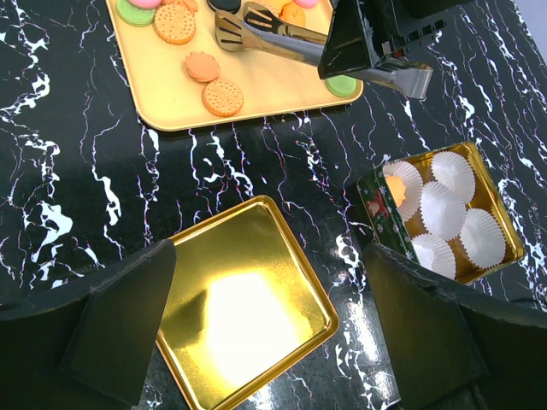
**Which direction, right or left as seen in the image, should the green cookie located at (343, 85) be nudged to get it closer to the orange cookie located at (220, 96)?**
left

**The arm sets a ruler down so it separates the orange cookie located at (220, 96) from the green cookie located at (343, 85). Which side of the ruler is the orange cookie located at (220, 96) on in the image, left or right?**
left

